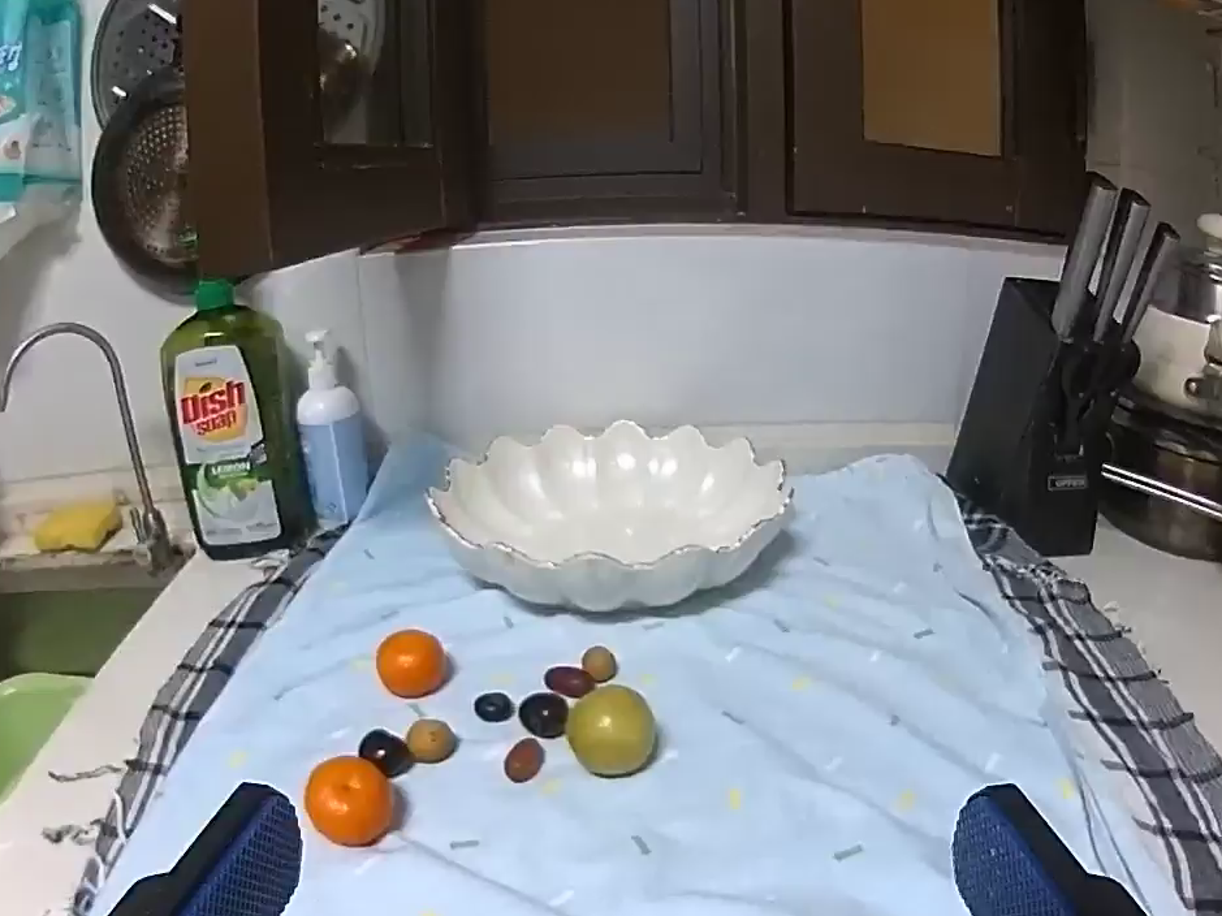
Assuming the lens faces south, is the green fruit at (612, 731) east or west of the dish soap bottle at (221, 361)? -> West.
If the arm picks up objects in order from the right of the image to the left, which does it grab first, the green fruit at (612, 731) or the dish soap bottle at (221, 361)? -> The green fruit.
If a scanner read this picture from top to bottom, which of the green fruit at (612, 731) or the dish soap bottle at (221, 361) would get scanned last? -> The green fruit.
